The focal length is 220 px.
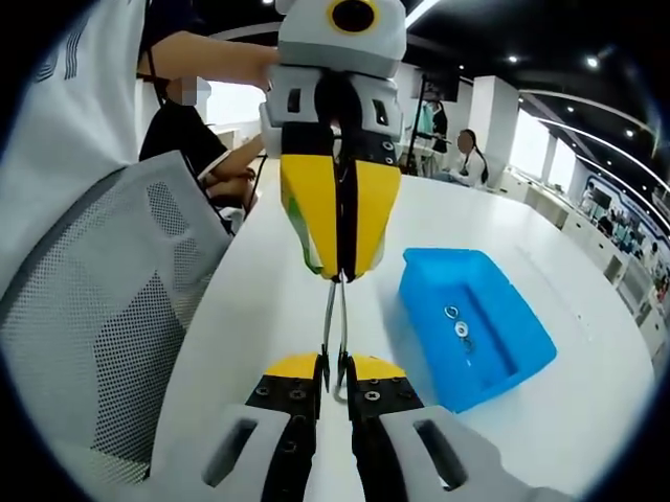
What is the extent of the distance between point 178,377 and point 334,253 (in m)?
0.175

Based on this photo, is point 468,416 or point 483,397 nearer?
point 483,397

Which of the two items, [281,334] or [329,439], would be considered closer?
[329,439]

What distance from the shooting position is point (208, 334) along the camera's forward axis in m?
0.172

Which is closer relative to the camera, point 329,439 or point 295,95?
point 295,95

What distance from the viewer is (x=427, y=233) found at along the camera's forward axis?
37.4 cm

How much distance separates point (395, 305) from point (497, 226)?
1.463ft

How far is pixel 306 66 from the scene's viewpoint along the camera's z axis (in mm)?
98

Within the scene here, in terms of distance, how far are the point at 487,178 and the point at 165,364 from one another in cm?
249.2

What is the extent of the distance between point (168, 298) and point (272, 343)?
5.35 inches

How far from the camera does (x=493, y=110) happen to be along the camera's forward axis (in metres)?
2.536

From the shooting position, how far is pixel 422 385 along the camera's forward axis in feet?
0.501

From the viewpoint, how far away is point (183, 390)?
0.121 metres

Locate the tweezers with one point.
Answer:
[343, 314]

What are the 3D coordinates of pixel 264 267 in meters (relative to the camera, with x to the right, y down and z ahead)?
(-0.089, 0.014, 0.260)

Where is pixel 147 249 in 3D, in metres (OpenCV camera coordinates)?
(-0.206, -0.007, 0.175)

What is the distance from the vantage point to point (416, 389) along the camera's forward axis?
15.0cm

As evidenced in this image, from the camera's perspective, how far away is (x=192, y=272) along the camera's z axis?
0.786 feet
